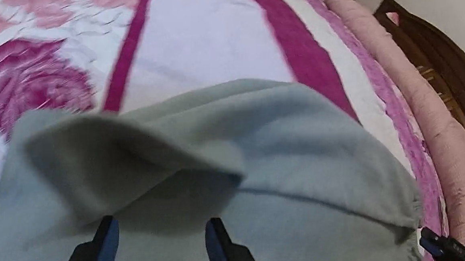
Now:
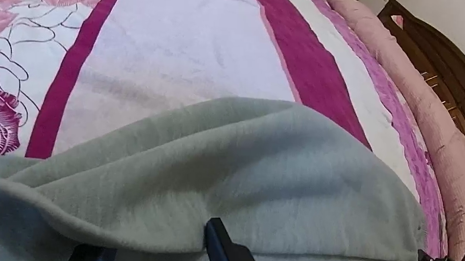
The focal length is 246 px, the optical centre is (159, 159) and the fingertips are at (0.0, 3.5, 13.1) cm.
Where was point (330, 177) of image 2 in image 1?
[327, 139]
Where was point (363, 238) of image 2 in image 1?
[362, 198]
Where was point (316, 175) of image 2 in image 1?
[316, 135]
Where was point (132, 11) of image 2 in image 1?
[164, 15]
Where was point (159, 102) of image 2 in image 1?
[195, 81]
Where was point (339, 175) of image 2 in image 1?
[334, 138]
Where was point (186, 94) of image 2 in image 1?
[214, 76]
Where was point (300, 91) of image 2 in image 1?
[299, 80]
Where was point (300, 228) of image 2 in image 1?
[307, 175]
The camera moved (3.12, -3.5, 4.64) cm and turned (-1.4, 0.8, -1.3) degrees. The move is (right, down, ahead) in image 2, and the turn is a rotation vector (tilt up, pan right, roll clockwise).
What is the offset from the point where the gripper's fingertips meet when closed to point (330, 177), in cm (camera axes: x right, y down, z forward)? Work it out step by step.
Same point in image 1: (327, 139)
Lens distortion: too large to triangulate
Depth ≈ 15.2 cm
Right of the camera ≈ 12.9 cm
Down from the camera ≈ 1.4 cm
Offset = (right, down, depth) - fingertips = (12.9, 1.4, 15.2) - (0.0, 3.5, 13.1) = (12.9, -2.1, 2.1) cm
Would the fingertips close on that exact spot? no
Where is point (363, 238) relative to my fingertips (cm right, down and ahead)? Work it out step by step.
Same point in image 1: (362, 198)
Lens distortion: too large to triangulate
Depth ≈ 15.8 cm
Right of the camera ≈ 18.6 cm
Down from the camera ≈ 7.3 cm
Offset = (right, down, depth) - fingertips = (18.6, 7.3, 15.8) - (0.0, 3.5, 13.1) = (18.6, 3.8, 2.7) cm
Would the fingertips close on that exact spot? no
